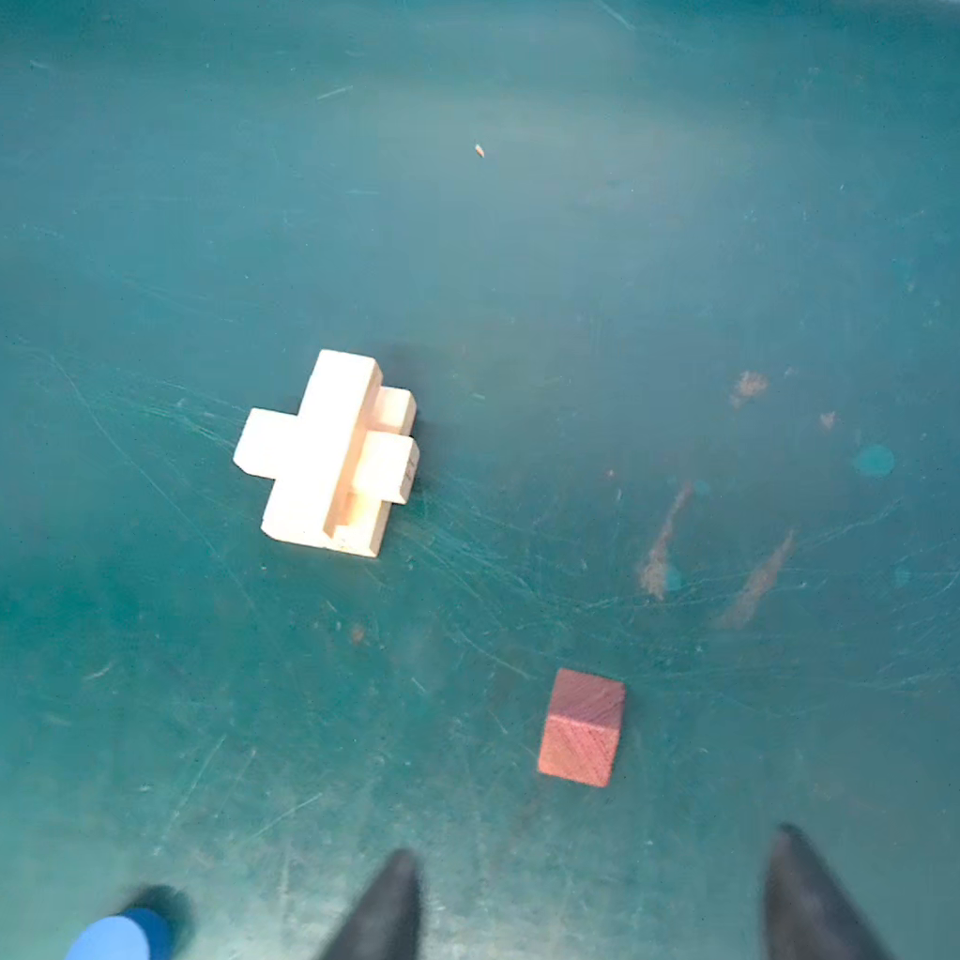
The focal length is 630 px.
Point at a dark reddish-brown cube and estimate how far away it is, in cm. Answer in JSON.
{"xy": [581, 725], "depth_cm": 24.9}
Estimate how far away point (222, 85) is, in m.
0.38
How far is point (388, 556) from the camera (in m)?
0.29
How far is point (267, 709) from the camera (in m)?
0.27
